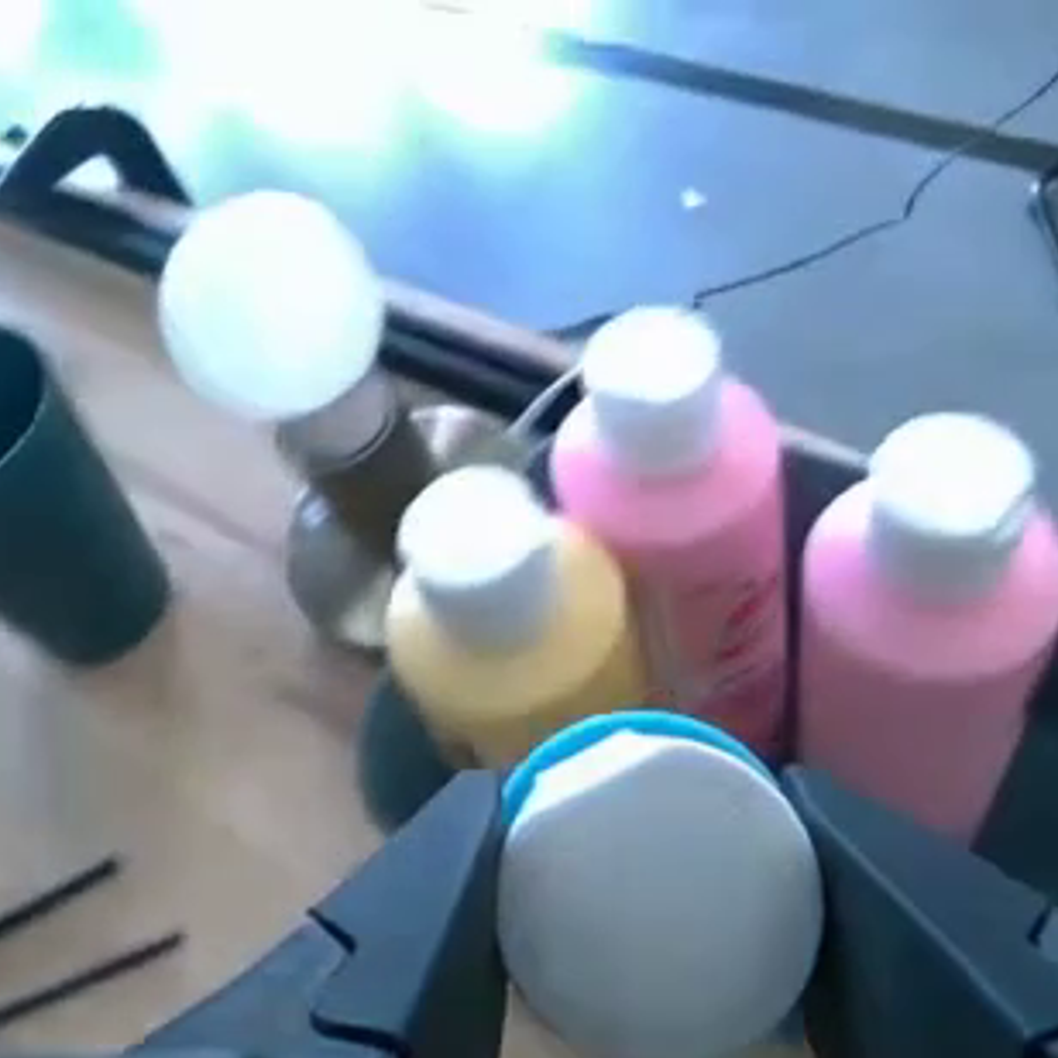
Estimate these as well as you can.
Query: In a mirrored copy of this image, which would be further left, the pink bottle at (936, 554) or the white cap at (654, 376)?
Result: The pink bottle
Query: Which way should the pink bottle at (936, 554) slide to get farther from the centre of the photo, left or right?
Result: Right
